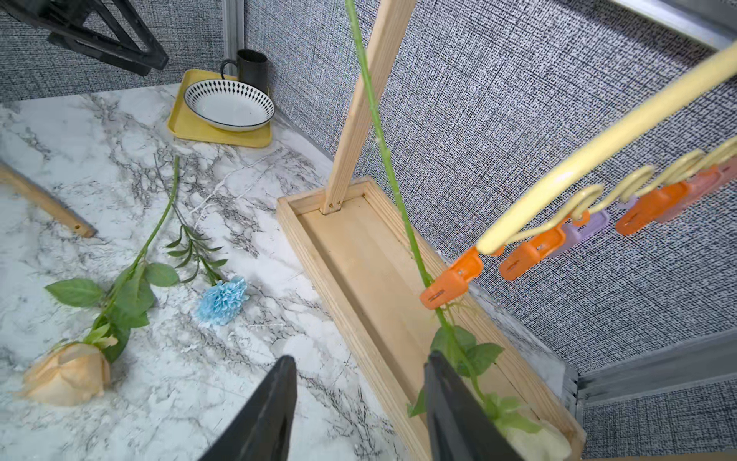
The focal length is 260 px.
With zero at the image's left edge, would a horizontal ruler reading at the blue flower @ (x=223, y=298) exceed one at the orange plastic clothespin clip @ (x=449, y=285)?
no

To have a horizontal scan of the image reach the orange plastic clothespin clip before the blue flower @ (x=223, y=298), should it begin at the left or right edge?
right

